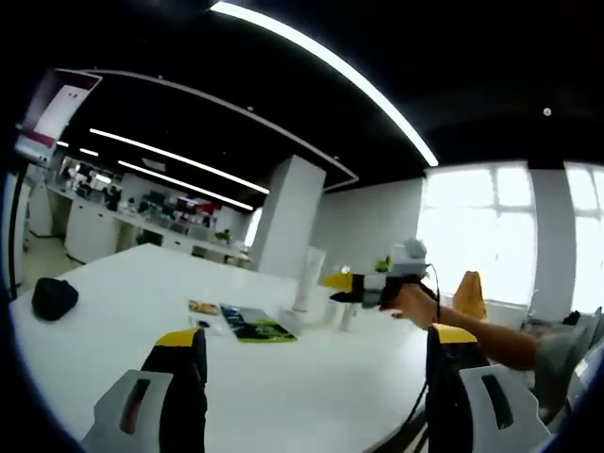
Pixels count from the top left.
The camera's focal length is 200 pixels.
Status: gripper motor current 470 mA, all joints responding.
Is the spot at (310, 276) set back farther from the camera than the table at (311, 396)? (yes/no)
yes
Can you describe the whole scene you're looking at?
I'm looking across a large white tabletop in a bright, open office with a dark ceiling and long strip lights. A few flat, printed items and a small black object lie on the table, and an arm reaches in from the right holding a device with a yellow tip. Desks with lots of items on them are in the background on the left, and large windows are on the right.
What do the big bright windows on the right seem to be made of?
Glass panes in frames
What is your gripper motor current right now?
My gripper motor current is 470 mA.
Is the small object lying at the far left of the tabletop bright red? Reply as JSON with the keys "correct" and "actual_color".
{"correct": false, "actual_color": "black"}
